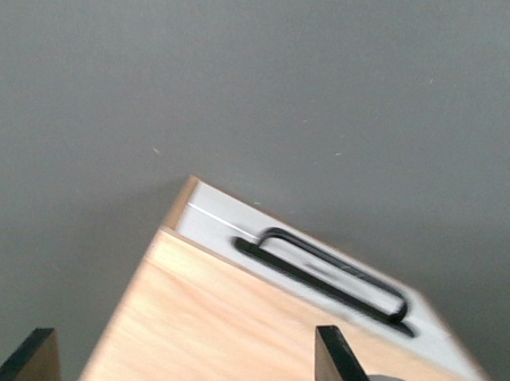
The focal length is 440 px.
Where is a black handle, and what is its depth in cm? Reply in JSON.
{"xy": [392, 320], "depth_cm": 43.4}
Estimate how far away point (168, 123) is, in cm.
56.1
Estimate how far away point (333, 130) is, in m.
0.55
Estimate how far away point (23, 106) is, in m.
0.57
